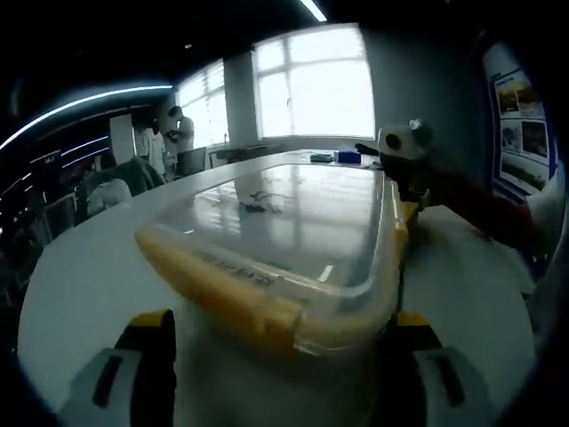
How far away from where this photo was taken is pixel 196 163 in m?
2.374

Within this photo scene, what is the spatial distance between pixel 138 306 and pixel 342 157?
1.015 m

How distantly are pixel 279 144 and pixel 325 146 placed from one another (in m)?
0.736

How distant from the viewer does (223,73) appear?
2.596 metres

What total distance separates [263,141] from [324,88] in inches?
51.01

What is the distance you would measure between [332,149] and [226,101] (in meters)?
2.186

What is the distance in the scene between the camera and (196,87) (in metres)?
3.076

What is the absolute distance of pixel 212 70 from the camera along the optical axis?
8.798 feet

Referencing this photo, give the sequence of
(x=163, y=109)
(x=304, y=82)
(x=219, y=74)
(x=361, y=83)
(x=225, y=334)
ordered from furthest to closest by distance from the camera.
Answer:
(x=163, y=109), (x=219, y=74), (x=304, y=82), (x=361, y=83), (x=225, y=334)

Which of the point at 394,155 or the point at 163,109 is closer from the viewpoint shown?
the point at 394,155

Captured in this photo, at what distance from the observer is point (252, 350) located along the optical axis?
0.118 m

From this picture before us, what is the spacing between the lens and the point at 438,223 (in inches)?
10.42

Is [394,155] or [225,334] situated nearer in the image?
[225,334]

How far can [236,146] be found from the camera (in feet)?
10.323

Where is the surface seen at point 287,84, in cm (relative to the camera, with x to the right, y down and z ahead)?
(8.1, -210.1, 222.7)

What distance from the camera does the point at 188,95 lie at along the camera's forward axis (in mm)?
3276

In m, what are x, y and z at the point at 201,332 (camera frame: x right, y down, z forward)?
(-0.069, 0.091, 0.132)
